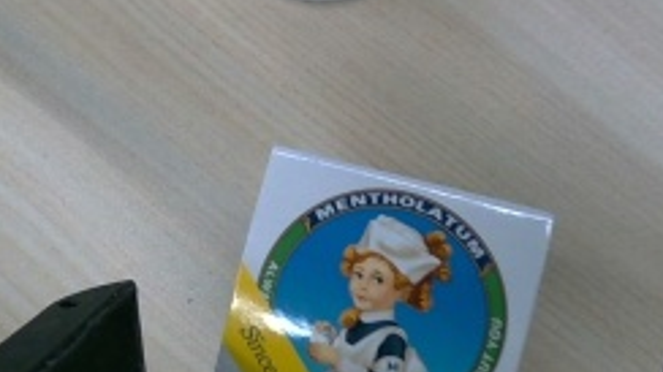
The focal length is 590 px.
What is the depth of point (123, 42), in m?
0.16
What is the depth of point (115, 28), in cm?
15.8
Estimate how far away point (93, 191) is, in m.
0.16
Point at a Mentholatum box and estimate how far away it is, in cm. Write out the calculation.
Pixel: (389, 270)
Opposite edges: (238, 281), (520, 354)
Span in pixels = √((520 − 238)² + (354 − 281)²) = 291 px
Real span ≈ 4.4 cm
Distance from the camera = focal length × real span ÷ span in pixels = 590 × 4.4 ÷ 291 = 8.9 cm
